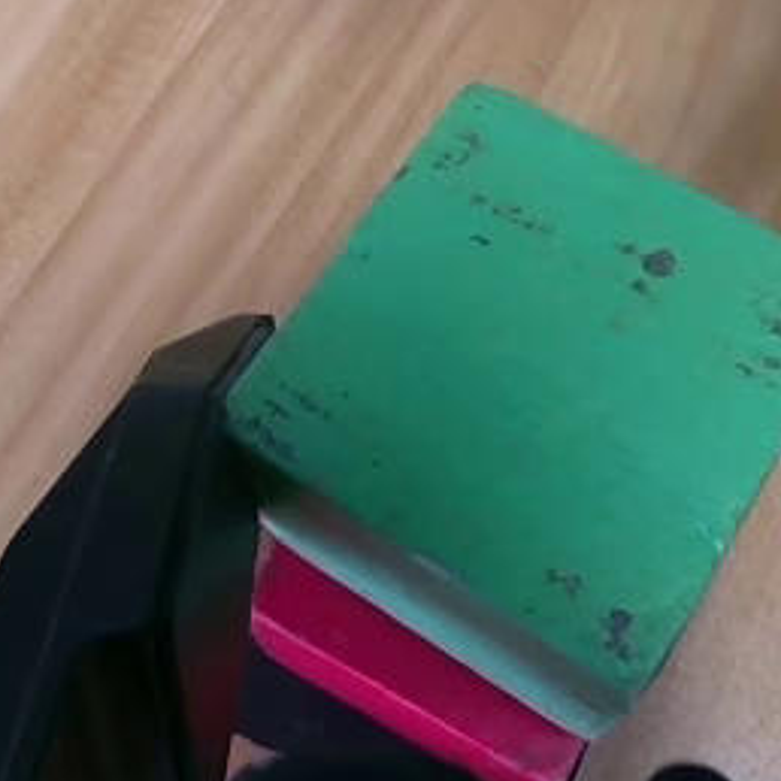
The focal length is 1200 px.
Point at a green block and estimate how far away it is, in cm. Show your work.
Pixel: (528, 401)
Opposite edges: (397, 616), (654, 170)
Apparent span = sqrt((654 - 397)^2 + (616 - 170)^2) = 515 px
Real span: about 4.5 cm
Distance = focal length * real span / apparent span = 1200 * 4.5 / 515 = 10.5 cm
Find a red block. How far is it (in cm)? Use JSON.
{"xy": [313, 628], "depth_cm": 13.3}
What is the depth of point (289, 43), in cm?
21.4
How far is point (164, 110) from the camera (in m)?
0.207
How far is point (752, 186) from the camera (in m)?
0.205
